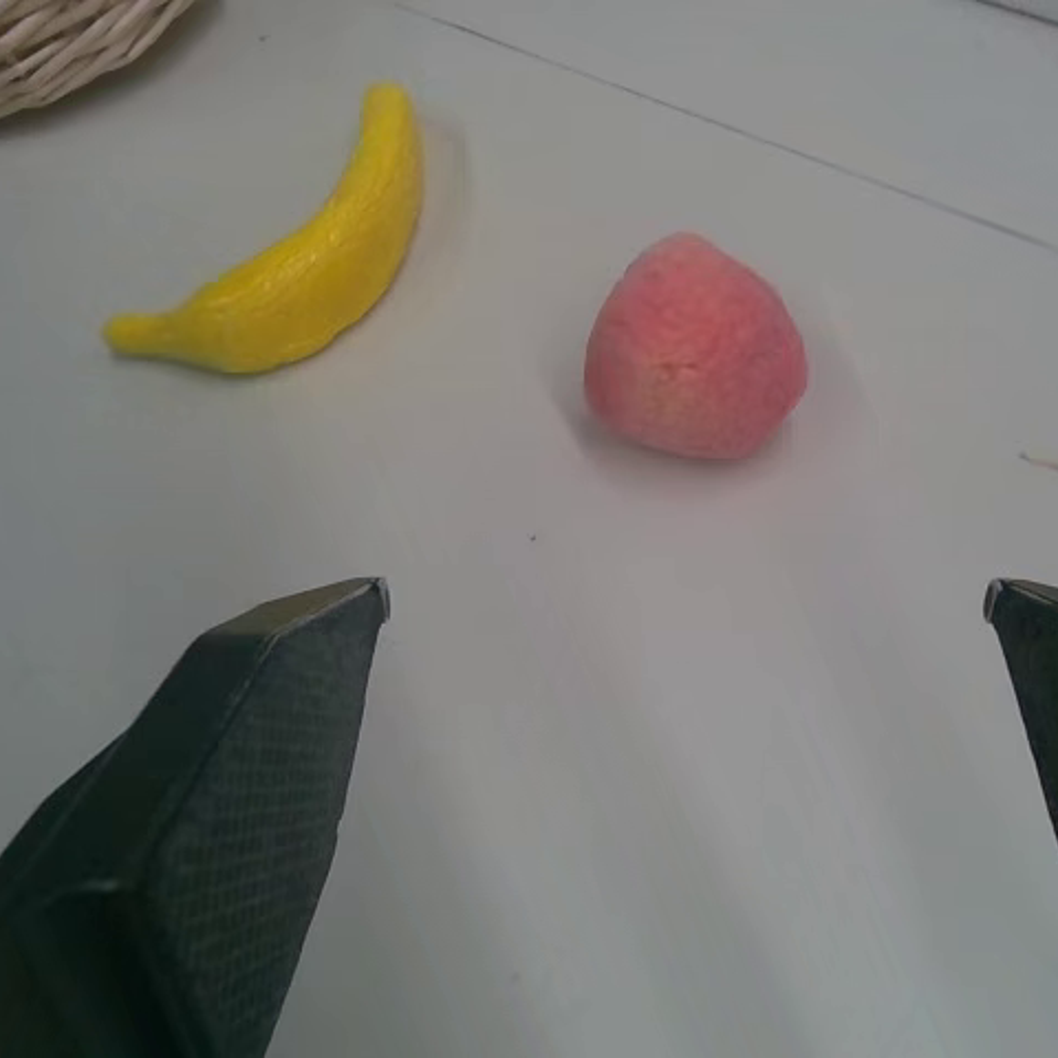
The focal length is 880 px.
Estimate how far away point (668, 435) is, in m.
0.24
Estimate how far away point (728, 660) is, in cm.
24.0
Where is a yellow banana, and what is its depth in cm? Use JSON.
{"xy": [296, 296], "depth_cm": 26.3}
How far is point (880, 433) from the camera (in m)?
0.28
